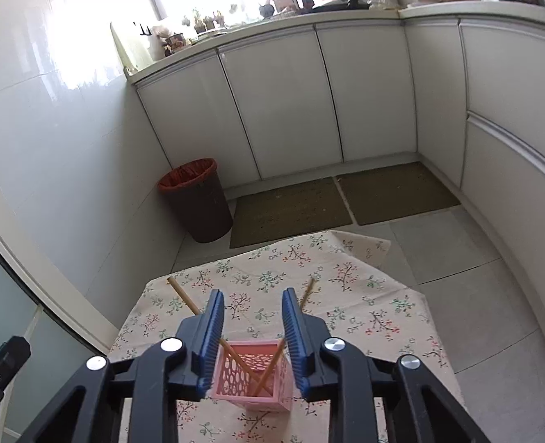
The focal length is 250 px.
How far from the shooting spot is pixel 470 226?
743 millimetres

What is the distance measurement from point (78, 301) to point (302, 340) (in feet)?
1.685

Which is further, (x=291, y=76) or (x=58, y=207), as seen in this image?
(x=291, y=76)

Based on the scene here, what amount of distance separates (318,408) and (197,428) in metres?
0.180

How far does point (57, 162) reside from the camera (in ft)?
1.571

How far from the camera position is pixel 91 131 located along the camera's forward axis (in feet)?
2.047

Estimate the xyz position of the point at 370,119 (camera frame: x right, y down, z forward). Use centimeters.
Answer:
(44.1, -45.5, 100.6)

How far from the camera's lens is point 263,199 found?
122.0 centimetres

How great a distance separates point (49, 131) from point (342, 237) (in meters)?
0.801

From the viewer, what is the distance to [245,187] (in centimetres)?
123.1

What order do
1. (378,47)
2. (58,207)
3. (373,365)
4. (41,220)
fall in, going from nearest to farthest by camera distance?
(373,365) < (41,220) < (58,207) < (378,47)

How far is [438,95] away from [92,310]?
127.2 cm

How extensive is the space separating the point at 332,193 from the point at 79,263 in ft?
3.305

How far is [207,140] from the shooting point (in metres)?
1.065

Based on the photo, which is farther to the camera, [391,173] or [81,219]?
[391,173]

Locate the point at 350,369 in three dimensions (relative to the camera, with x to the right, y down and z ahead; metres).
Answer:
(0.025, 0.045, 0.066)

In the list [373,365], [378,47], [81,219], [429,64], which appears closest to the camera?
[373,365]

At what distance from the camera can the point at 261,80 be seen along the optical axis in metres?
0.908

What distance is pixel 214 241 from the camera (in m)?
1.059

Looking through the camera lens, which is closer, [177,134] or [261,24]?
[261,24]

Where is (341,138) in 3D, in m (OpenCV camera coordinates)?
(0.315, -0.375, 1.069)

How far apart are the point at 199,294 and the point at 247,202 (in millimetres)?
791

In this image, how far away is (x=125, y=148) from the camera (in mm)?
806
